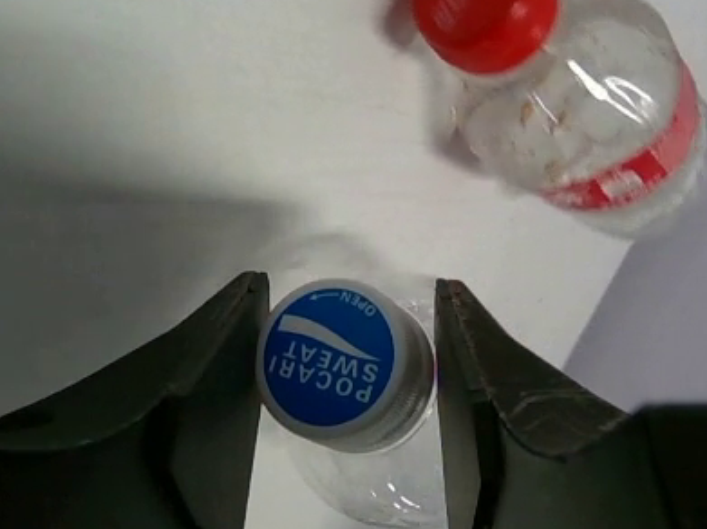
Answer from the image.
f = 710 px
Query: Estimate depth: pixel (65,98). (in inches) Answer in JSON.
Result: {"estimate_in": 4}
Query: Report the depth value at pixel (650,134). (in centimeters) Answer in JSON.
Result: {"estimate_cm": 18}
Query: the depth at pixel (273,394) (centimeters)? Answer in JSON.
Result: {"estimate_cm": 12}
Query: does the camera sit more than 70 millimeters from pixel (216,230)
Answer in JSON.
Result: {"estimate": true}
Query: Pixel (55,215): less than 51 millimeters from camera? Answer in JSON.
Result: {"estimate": false}
